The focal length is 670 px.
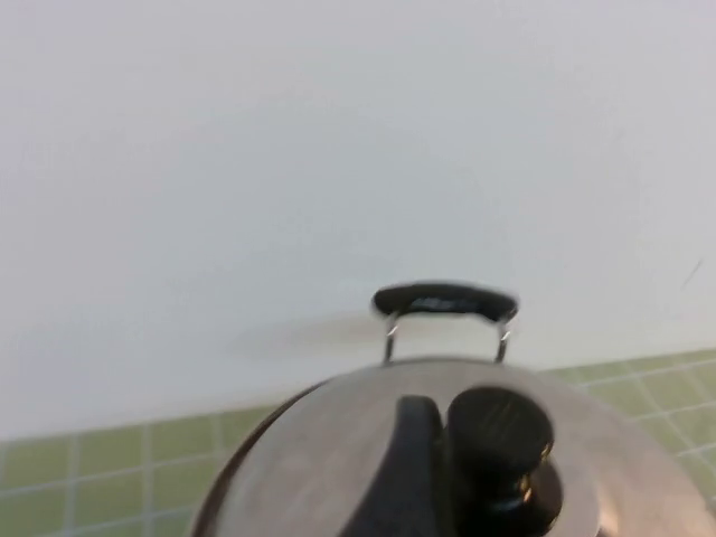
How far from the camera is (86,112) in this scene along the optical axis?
14.23 inches

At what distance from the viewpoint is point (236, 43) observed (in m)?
0.353

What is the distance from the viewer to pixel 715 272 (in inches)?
21.40

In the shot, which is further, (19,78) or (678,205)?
(678,205)

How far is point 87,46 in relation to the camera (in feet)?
1.122

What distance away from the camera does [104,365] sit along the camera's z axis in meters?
0.470

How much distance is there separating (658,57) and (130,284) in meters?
0.360

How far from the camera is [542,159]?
0.447m

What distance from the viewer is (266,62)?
36.2 cm

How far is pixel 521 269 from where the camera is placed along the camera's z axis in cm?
49.9

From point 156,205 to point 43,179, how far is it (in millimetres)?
61

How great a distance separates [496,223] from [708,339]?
0.843 feet

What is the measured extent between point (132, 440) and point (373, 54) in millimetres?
358

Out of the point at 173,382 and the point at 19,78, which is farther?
the point at 173,382

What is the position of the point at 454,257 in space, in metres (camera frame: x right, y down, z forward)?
(0.071, -0.014, 0.479)

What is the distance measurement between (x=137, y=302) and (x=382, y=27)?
0.231 m

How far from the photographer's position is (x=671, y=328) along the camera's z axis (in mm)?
572

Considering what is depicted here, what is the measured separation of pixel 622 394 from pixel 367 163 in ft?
0.976

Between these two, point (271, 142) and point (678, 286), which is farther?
point (678, 286)

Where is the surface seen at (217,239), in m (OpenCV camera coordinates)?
(-0.086, -0.024, 0.424)

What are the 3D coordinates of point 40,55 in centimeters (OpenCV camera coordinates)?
(-15.6, -11.1, 34.0)
